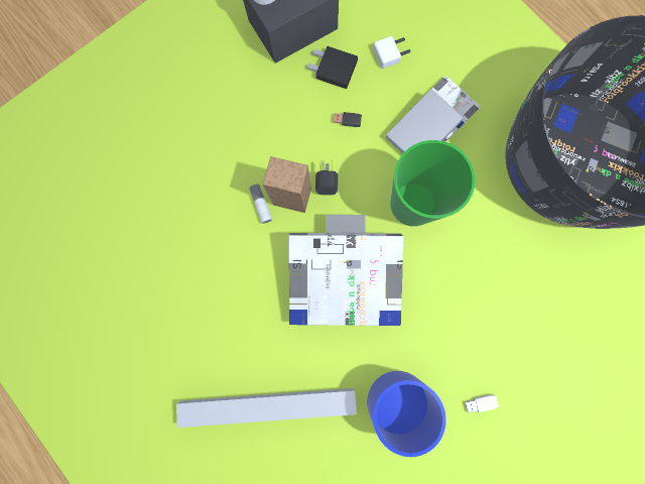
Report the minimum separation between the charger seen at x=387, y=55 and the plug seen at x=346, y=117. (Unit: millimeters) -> 74
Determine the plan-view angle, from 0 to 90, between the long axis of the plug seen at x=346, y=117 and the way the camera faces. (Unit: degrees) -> 79
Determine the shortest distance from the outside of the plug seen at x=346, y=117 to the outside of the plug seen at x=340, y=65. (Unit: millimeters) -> 35
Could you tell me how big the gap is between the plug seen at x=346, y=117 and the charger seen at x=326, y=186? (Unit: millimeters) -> 60
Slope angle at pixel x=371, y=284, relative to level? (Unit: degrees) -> 17
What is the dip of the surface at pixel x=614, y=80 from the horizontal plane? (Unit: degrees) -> 78
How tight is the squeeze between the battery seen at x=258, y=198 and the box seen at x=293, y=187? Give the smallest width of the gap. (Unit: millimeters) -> 8
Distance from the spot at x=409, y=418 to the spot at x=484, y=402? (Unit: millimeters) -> 91
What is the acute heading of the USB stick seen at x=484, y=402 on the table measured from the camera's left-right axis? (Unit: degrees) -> 12
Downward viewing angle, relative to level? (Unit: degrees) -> 81
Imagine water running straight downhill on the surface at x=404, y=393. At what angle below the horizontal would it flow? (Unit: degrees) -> 0
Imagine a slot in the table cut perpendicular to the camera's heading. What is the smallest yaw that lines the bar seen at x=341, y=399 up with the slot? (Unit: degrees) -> 4
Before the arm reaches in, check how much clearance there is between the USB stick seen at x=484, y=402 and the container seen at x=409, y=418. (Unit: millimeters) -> 42
